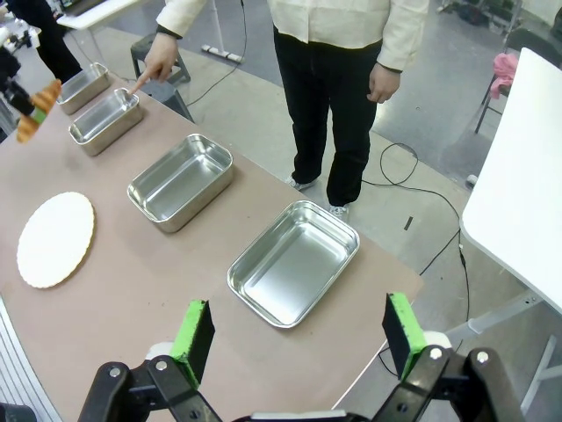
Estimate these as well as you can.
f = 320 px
depth to pixel (204, 294) = 483 millimetres.
depth to pixel (113, 38) = 2936 millimetres.
depth to pixel (412, 237) = 1502 millimetres.
depth to pixel (49, 287) = 493 millimetres.
